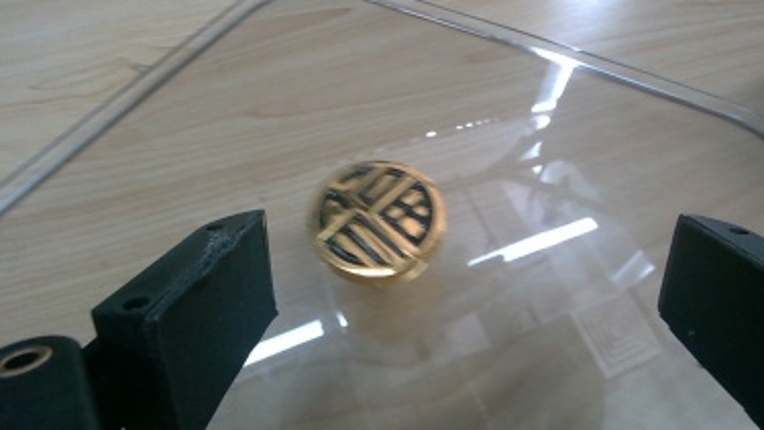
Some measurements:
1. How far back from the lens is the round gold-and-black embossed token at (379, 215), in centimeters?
10.9
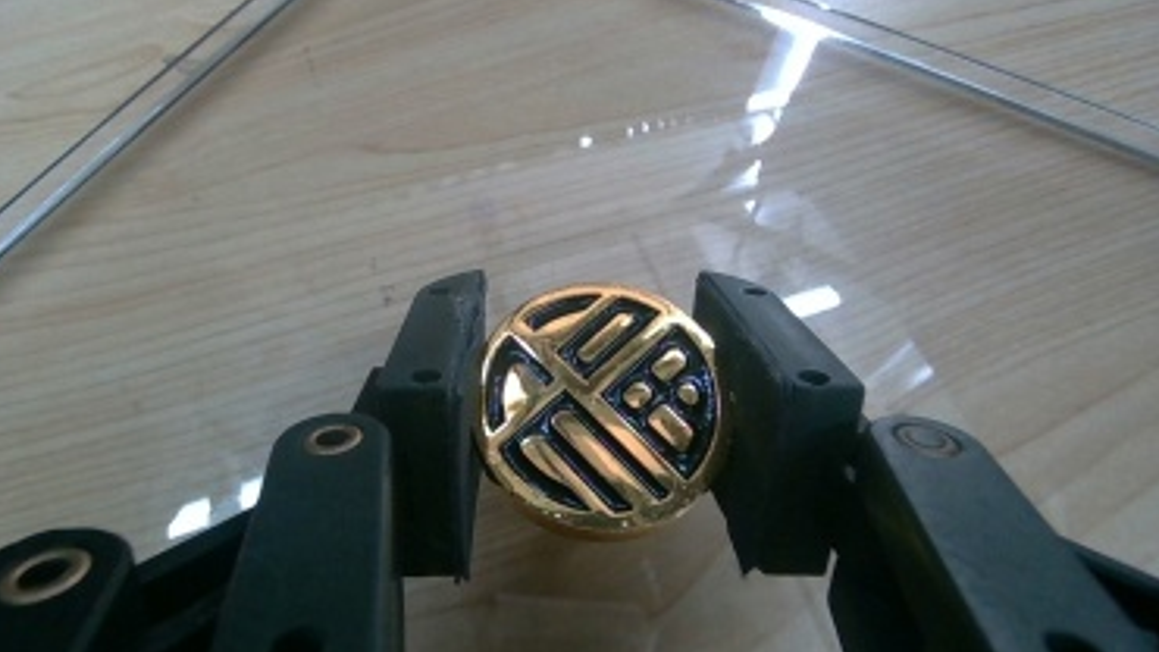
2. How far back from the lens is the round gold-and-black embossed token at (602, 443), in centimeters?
8.2
